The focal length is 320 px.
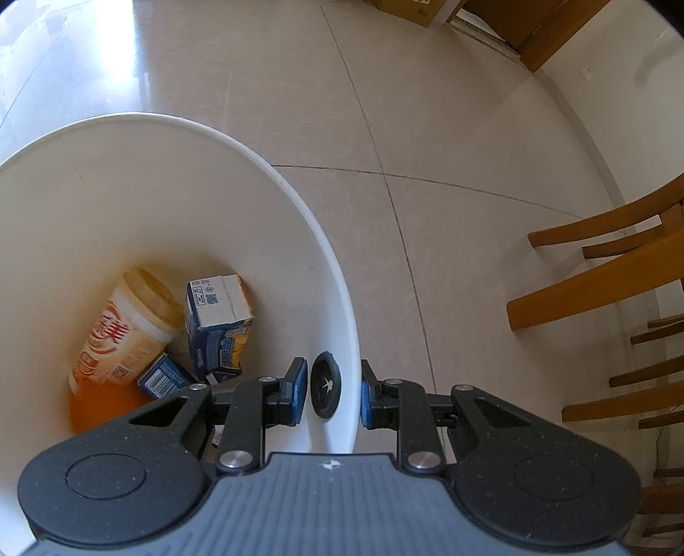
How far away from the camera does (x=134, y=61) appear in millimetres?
426

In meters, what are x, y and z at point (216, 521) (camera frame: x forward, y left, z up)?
(0.040, 0.020, -0.038)

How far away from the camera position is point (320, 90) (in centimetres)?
57.0

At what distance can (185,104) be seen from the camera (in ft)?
1.46

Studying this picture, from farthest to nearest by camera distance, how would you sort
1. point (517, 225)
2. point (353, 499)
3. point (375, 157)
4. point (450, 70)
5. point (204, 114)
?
point (450, 70)
point (517, 225)
point (375, 157)
point (204, 114)
point (353, 499)

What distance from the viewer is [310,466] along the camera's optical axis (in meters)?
0.06

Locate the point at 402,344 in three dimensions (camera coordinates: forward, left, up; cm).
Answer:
(47.0, -9.8, -7.5)

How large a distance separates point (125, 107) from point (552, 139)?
154.7 cm

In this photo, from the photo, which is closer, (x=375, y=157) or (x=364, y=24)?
(x=375, y=157)

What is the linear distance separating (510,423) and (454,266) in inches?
20.46

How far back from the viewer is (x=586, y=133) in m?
1.22

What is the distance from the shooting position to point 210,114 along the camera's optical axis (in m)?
0.46

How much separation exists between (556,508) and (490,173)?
0.84m

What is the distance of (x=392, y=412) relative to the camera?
0.09 m

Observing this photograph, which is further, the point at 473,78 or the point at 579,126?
the point at 579,126

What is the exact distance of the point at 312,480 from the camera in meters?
0.05

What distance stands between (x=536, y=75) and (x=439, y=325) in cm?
202.7
